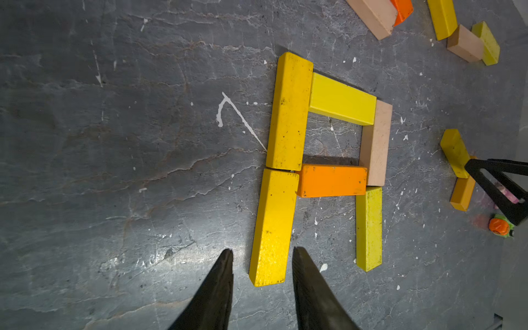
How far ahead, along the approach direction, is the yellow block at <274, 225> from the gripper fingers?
5.2 cm
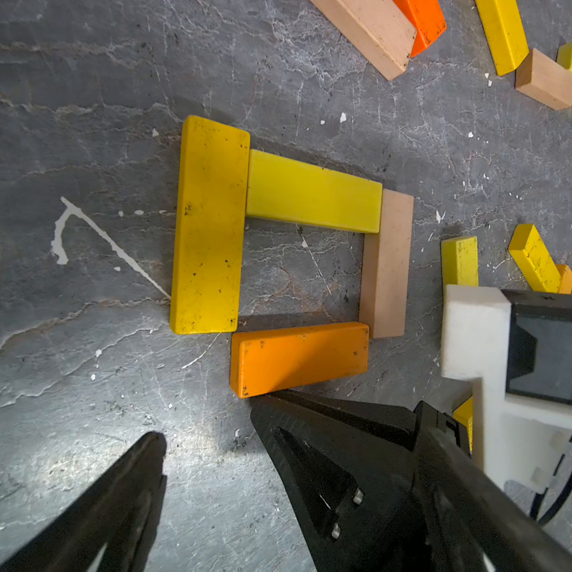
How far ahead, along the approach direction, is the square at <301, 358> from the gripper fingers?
7.2 cm
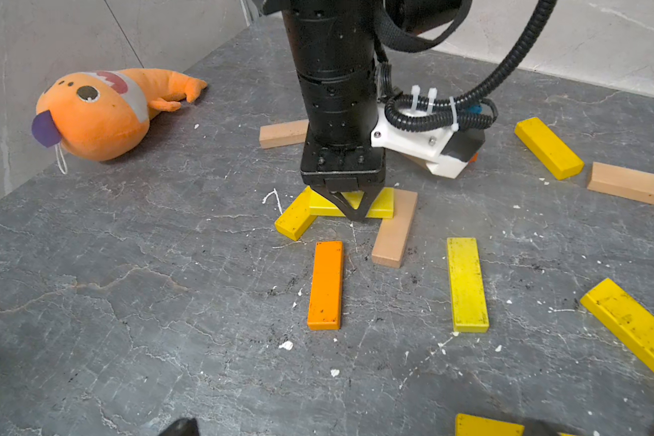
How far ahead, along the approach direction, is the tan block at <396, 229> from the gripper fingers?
26.0 cm
